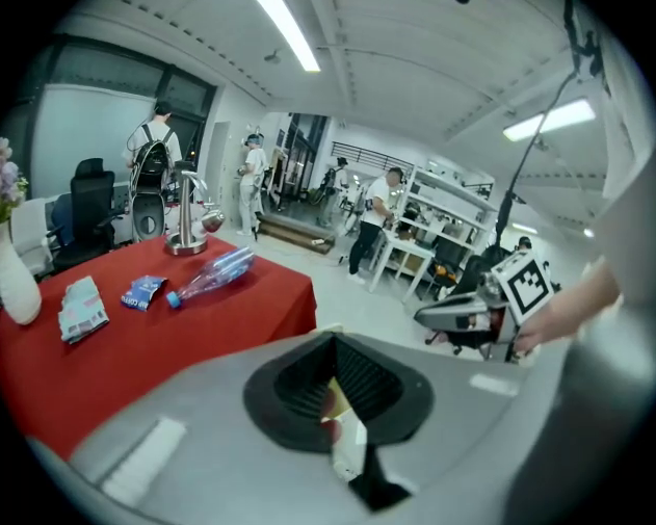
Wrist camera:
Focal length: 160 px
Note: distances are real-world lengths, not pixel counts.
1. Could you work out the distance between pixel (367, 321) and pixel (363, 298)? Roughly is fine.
about 39 centimeters
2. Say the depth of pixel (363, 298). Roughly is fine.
about 189 centimeters
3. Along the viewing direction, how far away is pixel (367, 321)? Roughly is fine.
about 153 centimeters
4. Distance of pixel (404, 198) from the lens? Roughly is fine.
about 221 centimeters
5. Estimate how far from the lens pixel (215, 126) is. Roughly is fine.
about 168 centimeters
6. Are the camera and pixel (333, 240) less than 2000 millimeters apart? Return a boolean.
false
